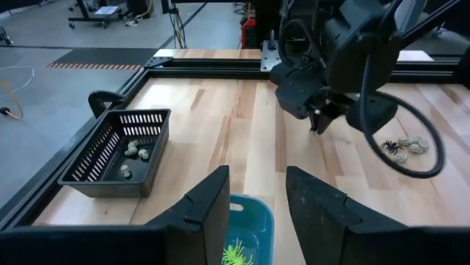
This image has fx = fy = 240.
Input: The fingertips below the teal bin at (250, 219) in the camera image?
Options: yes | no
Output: no
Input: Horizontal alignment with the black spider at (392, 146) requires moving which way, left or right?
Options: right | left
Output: right
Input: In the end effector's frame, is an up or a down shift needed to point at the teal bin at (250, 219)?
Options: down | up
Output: down
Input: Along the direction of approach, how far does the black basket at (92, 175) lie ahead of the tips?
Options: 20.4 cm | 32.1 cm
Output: 20.4 cm
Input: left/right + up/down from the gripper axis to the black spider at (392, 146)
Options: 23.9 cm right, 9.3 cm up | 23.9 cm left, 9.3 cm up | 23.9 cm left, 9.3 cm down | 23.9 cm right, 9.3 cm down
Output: 23.9 cm right, 9.3 cm down
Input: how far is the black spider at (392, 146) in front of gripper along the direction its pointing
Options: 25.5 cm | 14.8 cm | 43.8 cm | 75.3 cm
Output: 25.5 cm
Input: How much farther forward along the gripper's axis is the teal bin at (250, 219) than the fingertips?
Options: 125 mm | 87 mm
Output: 125 mm
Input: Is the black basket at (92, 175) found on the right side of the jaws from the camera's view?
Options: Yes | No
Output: No
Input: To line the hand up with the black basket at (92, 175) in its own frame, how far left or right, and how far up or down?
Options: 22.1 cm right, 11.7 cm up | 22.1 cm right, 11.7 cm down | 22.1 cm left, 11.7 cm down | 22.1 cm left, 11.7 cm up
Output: 22.1 cm left, 11.7 cm down
